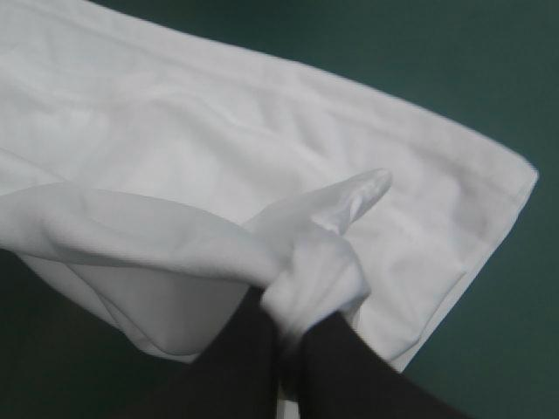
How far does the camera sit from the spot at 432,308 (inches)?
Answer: 9.9
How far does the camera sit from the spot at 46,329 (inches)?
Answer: 11.4
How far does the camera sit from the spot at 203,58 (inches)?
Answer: 12.3
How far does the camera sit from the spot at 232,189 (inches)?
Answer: 10.9
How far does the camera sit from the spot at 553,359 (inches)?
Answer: 9.5
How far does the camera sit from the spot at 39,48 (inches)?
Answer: 13.0
